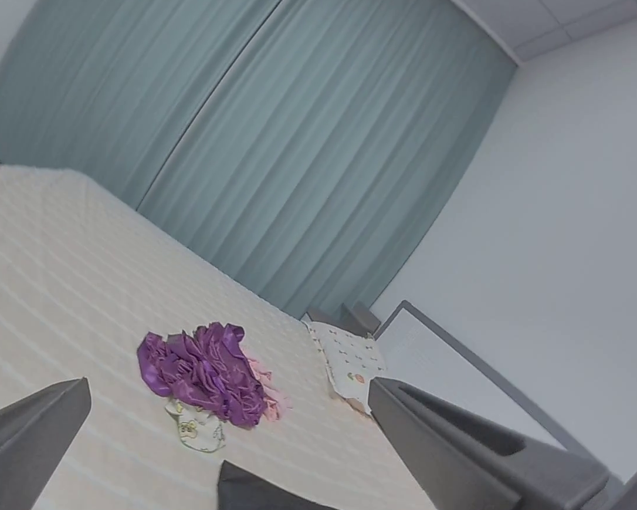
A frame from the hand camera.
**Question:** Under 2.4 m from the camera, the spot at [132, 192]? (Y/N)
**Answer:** Y

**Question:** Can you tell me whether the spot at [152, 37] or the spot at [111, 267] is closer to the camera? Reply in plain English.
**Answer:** The spot at [111, 267] is the nearer one.

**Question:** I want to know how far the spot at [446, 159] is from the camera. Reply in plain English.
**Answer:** That's 2.10 m.

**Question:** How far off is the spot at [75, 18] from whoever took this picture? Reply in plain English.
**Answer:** Maybe 1.28 m.

